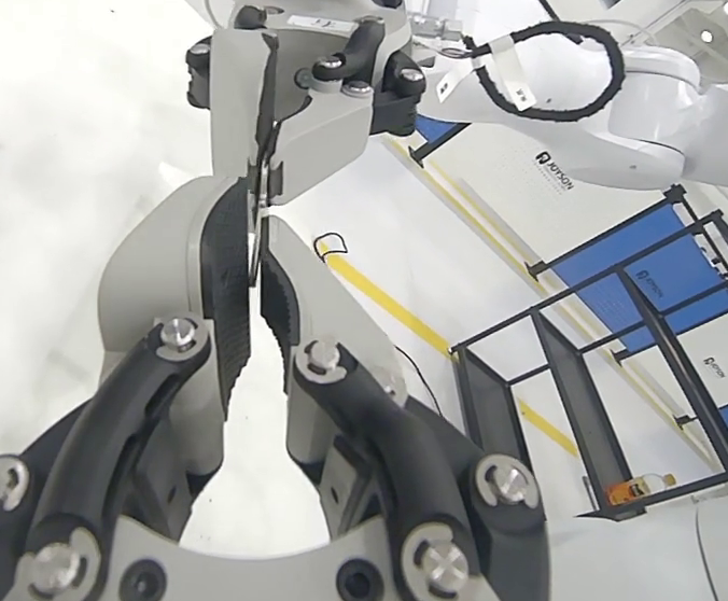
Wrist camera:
Not the pixel distance, the real one: how far is the point at x=366, y=246 from the point at x=465, y=348?
a: 1.0 feet b: 2.0 feet c: 8.1 feet d: 4.0 feet
b
the depth at the point at x=64, y=446?
0.2 feet
How far away does the point at x=14, y=288 sit from the point where this was shot?
a: 1.1 feet b: 0.5 feet c: 0.8 feet d: 0.4 feet
c
Along the viewing direction, how far away is the point at x=366, y=246?
a: 7.8 feet b: 3.8 feet
a
